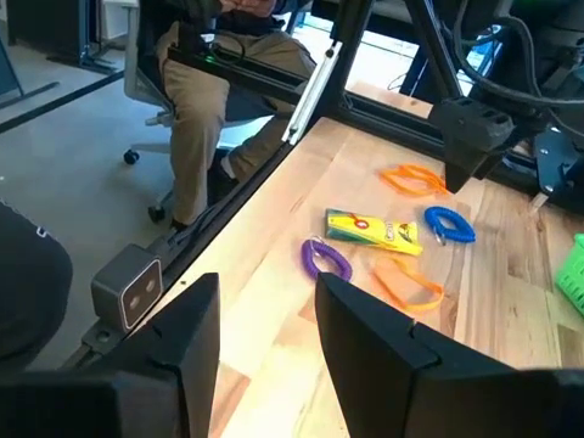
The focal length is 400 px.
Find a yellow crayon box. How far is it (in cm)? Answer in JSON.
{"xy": [393, 236], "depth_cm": 39.4}
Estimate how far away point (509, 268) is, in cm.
41.0
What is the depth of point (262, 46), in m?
1.301
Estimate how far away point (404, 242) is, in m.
0.393
